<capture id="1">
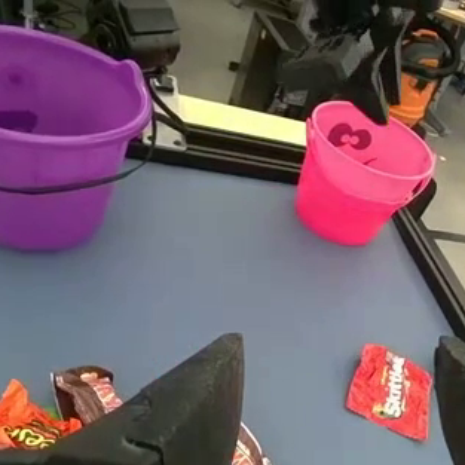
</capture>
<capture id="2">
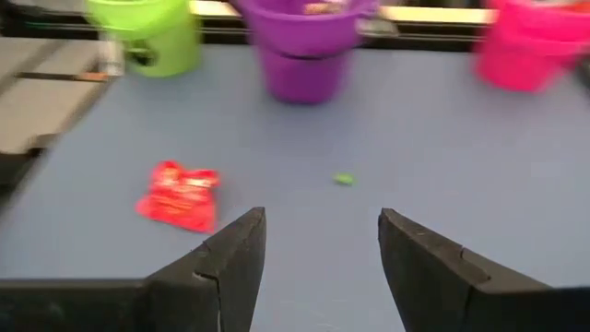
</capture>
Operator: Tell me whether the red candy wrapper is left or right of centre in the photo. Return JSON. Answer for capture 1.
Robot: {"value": "right"}
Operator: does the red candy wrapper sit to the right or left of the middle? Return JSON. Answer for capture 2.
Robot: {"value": "left"}
